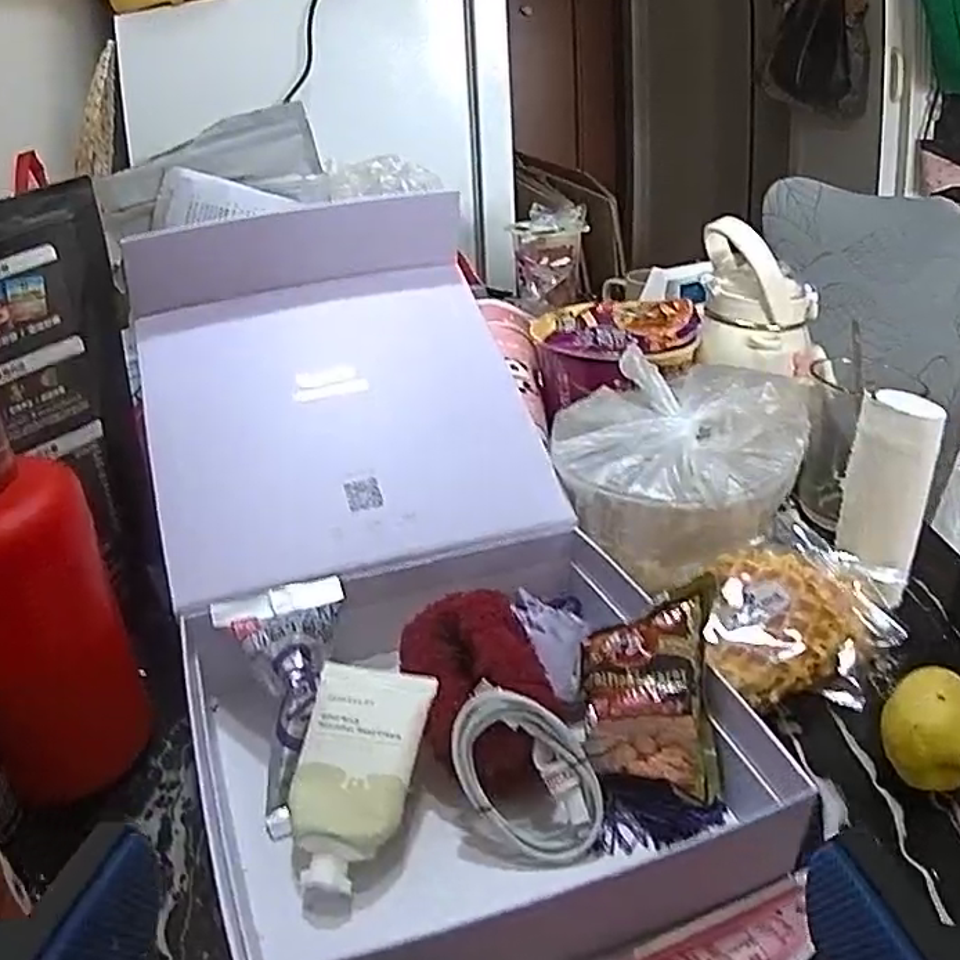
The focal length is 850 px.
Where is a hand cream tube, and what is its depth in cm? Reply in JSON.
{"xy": [367, 721], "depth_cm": 36.3}
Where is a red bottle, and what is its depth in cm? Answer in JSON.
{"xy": [13, 565], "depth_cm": 31.7}
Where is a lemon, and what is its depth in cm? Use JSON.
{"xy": [935, 715], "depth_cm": 34.0}
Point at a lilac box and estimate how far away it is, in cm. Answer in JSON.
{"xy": [336, 415], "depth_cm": 48.1}
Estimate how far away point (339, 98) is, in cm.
93.9
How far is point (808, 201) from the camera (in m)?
0.891
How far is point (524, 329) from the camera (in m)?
0.690
